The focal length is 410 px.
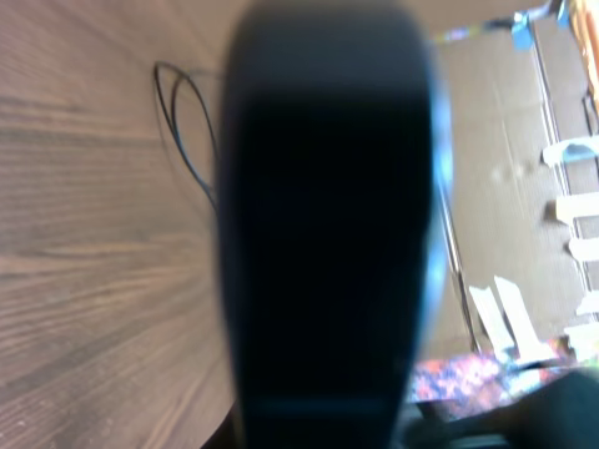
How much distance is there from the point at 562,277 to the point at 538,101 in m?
0.463

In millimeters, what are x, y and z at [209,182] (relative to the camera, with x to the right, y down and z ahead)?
(-138, -64, 625)

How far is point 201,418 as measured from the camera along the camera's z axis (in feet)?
1.441

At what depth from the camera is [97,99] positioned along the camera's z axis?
38.2cm

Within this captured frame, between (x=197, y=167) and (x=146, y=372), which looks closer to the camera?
(x=146, y=372)

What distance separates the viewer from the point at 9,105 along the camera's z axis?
275 millimetres

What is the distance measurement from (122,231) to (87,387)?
1.057ft

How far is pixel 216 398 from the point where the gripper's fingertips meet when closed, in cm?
43.8

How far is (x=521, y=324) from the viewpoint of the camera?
106.9 cm

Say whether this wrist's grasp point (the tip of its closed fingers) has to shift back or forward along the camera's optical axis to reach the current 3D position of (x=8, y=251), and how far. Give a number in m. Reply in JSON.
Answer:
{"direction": "forward", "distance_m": 0.153}

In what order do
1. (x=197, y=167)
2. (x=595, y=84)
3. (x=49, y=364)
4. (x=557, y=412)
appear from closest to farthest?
(x=557, y=412) → (x=49, y=364) → (x=197, y=167) → (x=595, y=84)

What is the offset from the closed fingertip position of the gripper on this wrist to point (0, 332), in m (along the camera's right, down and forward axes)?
(-0.171, 0.027, 0.137)

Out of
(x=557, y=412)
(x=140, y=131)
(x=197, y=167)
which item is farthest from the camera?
(x=197, y=167)

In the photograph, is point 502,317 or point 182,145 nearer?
point 182,145

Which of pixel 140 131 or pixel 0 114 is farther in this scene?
pixel 140 131

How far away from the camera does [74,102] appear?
0.345 m

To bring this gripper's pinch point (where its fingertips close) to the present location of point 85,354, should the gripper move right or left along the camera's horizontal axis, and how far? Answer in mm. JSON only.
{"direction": "left", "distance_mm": 155}

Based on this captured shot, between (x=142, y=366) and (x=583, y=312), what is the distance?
44.39 inches

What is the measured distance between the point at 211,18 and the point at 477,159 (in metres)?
0.728

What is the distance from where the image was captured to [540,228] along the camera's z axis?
1.041 metres

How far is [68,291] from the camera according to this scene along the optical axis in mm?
290

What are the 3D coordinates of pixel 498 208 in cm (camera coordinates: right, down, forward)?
(52.5, -4.1, 105.2)

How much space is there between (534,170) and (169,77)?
0.921 metres

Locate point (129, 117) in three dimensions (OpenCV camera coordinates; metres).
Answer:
(-0.179, -0.113, 0.431)

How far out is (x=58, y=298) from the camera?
27.9cm

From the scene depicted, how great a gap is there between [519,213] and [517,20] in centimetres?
49.3

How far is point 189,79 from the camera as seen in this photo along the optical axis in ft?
2.104
